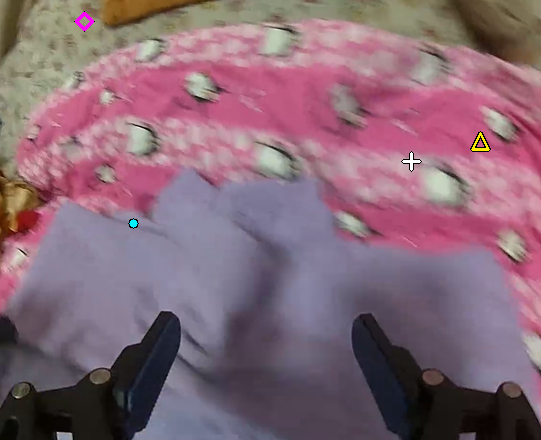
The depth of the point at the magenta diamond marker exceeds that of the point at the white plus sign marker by 9.2 cm.
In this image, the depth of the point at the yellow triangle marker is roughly 24.2 cm.
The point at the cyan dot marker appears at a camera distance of 30.9 cm.
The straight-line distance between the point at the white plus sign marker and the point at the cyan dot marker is 30.5 cm.
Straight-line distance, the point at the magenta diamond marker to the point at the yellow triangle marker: 62.6 cm.
